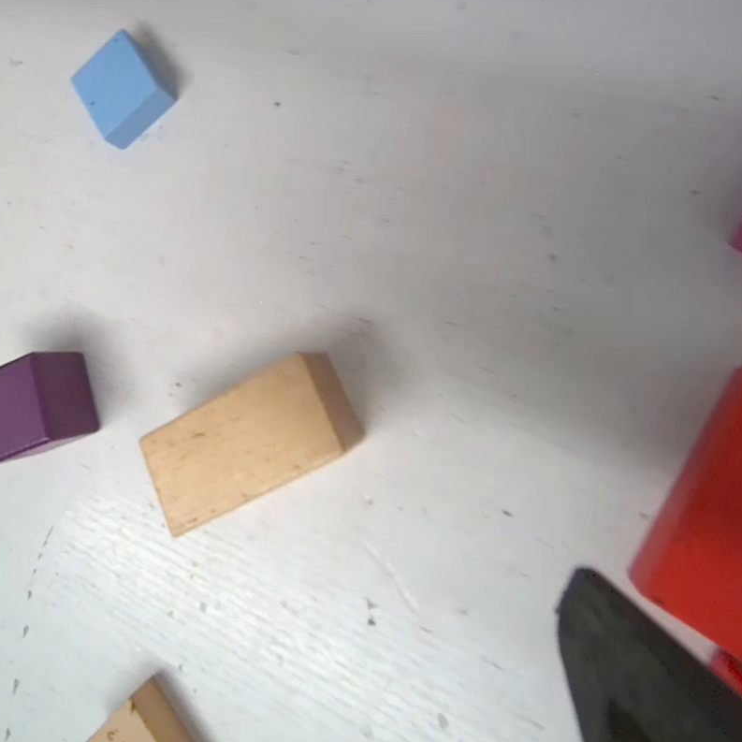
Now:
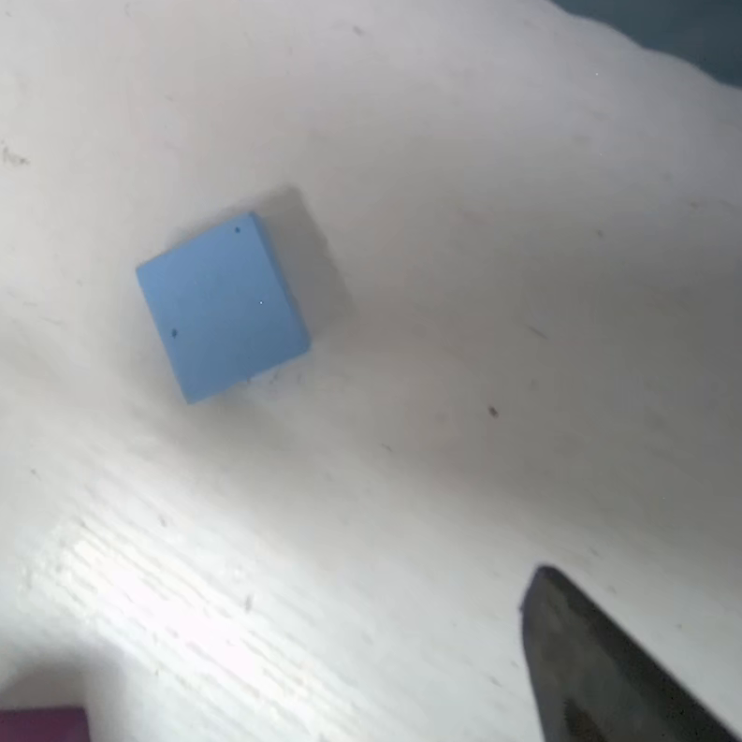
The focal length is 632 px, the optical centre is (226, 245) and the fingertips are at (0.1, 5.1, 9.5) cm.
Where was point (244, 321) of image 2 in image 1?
[133, 93]
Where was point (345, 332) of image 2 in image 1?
[195, 90]
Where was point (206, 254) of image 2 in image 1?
[107, 60]
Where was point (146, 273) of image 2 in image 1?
[77, 79]
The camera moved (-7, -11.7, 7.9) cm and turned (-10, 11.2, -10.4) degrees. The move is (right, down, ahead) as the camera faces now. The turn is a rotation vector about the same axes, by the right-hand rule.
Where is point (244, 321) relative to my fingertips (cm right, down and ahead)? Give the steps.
Match in image 1: (133, 93)
Lens distortion: small
With the camera's turn undone = (133, 93) rotated by (10, -11.2, 10.4) degrees = (35, -69)
Disparity in y = -69 - 321 = -390 px
Pixels from centre = -69 - 245 = -314 px
Depth = (focal length × move down - pixels from centre × move ahead) / disparity = (632 × (-11.7) - (-314) × 7.9) / (-390) = (-7394.4 - (-2480.6)) / (-390) = -4913.8 / (-390) = 12.6 cm
Right of the camera = (x - centre x) × depth / focal length = (244 - 226) × 12.6 / 632 = 0.4 cm
Down from the camera = (y - centre y) × depth / focal length = (321 - 245) × 12.6 / 632 = 1.5 cm
Offset = (right, down, depth) - fingertips = (0.4, 1.5, 12.6) - (0.1, 5.1, 9.5) = (0.3, -3.6, 3.1) cm
Would the fingertips close on that exact spot? no
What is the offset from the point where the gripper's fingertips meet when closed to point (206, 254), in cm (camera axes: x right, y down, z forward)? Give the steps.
Match in image 1: (107, 60)
Lens distortion: small
With the camera's turn undone = (107, 60) rotated by (10, -11.2, 10.4) degrees = (10, -116)
Disparity in y = -116 - 254 = -370 px
Pixels from centre = -116 - 245 = -361 px
Depth = (focal length × move down - pixels from centre × move ahead) / disparity = (632 × (-11.7) - (-361) × 7.9) / (-370) = (-7394.4 - (-2851.9)) / (-370) = -4542.5 / (-370) = 12.3 cm
Right of the camera = (x - centre x) × depth / focal length = (206 - 226) × 12.3 / 632 = -0.4 cm
Down from the camera = (y - centre y) × depth / focal length = (254 - 245) × 12.3 / 632 = 0.2 cm
Offset = (right, down, depth) - fingertips = (-0.4, 0.2, 12.3) - (0.1, 5.1, 9.5) = (-0.5, -4.9, 2.8) cm
Would the fingertips close on that exact spot? no
